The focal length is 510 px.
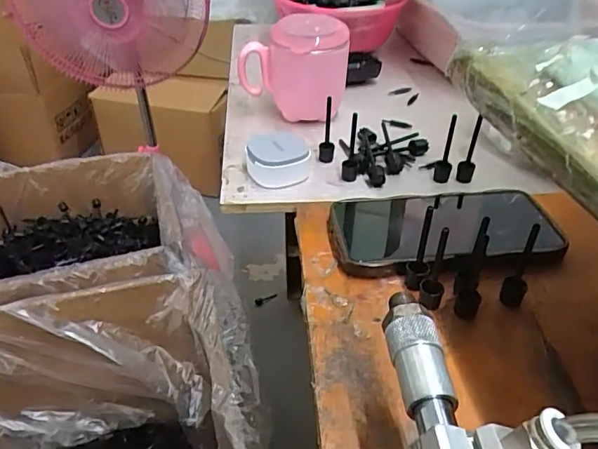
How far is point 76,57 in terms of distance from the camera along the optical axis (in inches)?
38.36

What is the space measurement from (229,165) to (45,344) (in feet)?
1.470

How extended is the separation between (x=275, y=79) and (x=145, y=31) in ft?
1.630

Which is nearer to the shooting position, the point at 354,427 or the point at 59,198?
the point at 354,427

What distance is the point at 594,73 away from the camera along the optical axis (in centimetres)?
24.3

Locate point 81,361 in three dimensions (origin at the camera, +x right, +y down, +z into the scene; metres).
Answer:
(-0.320, 0.202, 0.749)

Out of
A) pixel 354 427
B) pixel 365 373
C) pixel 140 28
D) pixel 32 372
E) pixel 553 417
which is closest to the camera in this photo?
pixel 553 417

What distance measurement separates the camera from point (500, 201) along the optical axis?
0.466 metres

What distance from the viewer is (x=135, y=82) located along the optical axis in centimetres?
100.9

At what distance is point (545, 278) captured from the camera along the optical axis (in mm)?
355

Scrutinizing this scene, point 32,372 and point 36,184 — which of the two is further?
point 36,184

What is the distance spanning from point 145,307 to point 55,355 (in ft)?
0.488

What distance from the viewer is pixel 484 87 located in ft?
0.941

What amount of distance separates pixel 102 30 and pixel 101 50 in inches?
1.93

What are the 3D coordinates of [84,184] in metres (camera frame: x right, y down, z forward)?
(-0.420, -0.079, 0.995)

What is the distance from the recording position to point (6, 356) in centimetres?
69.1

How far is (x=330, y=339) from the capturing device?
0.317 m

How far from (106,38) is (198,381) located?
2.073 feet

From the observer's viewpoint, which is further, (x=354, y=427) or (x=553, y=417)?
(x=354, y=427)

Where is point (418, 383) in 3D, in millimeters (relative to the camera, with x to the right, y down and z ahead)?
(49, 65, 208)

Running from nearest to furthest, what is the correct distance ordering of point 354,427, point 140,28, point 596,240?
point 354,427 < point 596,240 < point 140,28

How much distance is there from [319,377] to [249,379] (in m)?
0.321

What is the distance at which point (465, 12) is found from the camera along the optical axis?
1.723 feet
